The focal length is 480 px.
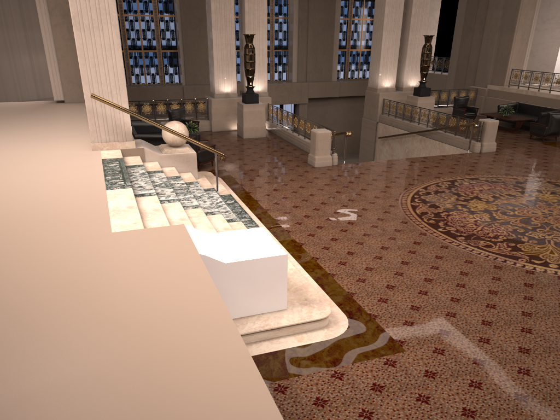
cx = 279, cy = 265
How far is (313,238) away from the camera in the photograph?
24.6 feet

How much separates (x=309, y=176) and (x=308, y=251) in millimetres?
3991

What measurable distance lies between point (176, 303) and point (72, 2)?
6.21 metres

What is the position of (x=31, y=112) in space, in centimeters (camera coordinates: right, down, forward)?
(-631, -388, 1223)

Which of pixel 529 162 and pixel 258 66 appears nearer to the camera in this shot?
pixel 529 162

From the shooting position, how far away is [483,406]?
416 centimetres

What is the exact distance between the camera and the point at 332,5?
70.9ft

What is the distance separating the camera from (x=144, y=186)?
7048 millimetres

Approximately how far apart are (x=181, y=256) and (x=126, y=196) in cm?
210

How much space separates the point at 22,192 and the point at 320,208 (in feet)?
15.7

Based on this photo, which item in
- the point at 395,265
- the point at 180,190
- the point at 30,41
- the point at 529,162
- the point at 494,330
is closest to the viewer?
the point at 494,330

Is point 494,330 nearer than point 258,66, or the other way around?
point 494,330

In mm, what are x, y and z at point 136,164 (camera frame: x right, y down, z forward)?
(-2426, -1704, 8174)

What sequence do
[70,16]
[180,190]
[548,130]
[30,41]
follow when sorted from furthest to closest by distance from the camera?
[30,41], [548,130], [70,16], [180,190]

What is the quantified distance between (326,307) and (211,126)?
1122 cm

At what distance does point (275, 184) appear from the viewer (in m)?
10.1

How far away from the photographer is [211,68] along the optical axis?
49.0ft

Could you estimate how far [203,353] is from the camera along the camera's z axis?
321cm

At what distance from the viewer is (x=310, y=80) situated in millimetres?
22707

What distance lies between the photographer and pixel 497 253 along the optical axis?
278 inches

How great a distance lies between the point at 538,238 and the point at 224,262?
5.39m

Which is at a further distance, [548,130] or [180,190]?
[548,130]

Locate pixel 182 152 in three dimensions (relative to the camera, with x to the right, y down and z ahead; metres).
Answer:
(-1.84, -2.12, 9.06)
